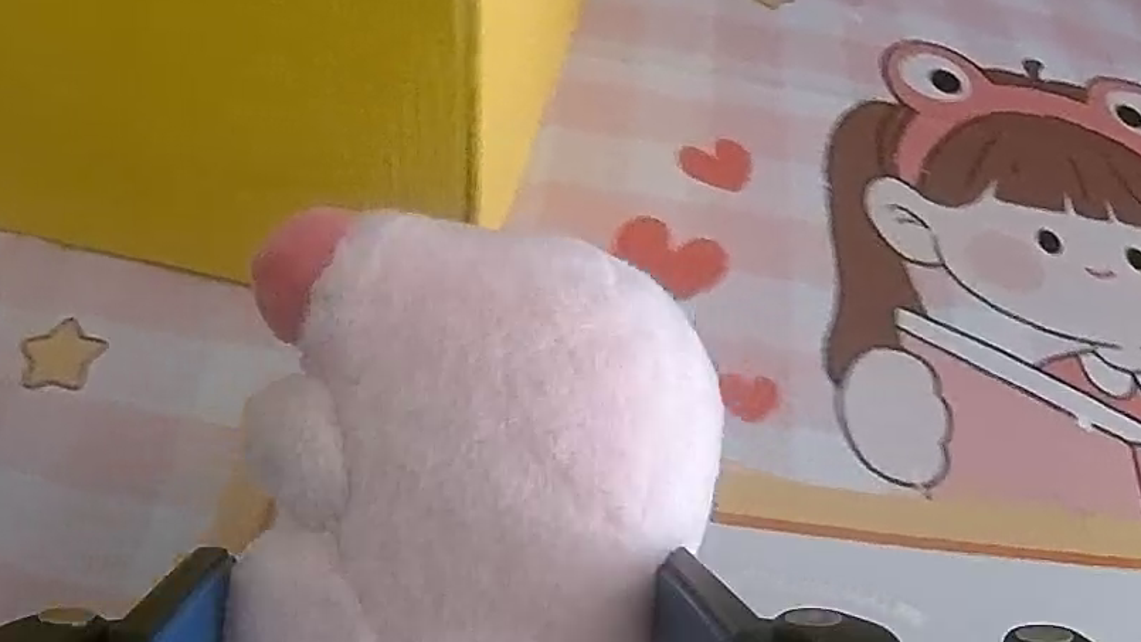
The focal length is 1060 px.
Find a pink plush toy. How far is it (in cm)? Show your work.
Pixel: (486, 449)
Endpoints: (266, 528), (664, 560)
Span in the image = sqrt((664 - 266)^2 + (560 - 528)^2) = 399 px
True span: about 5.2 cm
Distance from the camera = focal length * true span / span in the image = 1060 * 5.2 / 399 = 13.8 cm
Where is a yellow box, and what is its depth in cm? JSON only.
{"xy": [186, 57], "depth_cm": 23.7}
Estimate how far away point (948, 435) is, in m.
0.268
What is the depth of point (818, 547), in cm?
24.8
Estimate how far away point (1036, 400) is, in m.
0.274
